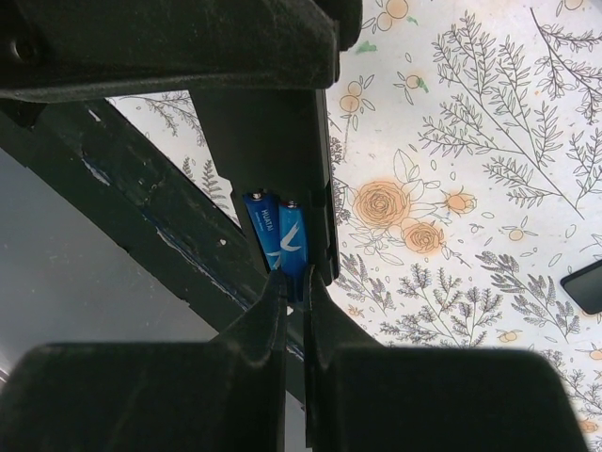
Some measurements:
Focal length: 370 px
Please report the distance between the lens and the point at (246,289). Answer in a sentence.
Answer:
The range from the camera to the point at (246,289) is 35.9 cm.
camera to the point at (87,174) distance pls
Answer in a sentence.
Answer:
The camera sees the point at (87,174) at a depth of 33.5 cm.
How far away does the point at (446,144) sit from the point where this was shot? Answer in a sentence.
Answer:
In this image, the depth of the point at (446,144) is roughly 24.5 cm.
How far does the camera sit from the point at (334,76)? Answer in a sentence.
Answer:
Measured from the camera, the point at (334,76) is 8.1 cm away.
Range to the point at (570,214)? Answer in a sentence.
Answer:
Seen from the camera, the point at (570,214) lies at a depth of 24.7 cm.
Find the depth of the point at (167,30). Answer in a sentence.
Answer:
The camera is separated from the point at (167,30) by 8.0 cm.
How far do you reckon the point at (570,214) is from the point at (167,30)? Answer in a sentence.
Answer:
The vector from the point at (570,214) to the point at (167,30) has a length of 27.1 cm.
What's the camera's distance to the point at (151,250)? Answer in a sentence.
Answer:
The distance between the lens and the point at (151,250) is 36.2 cm.
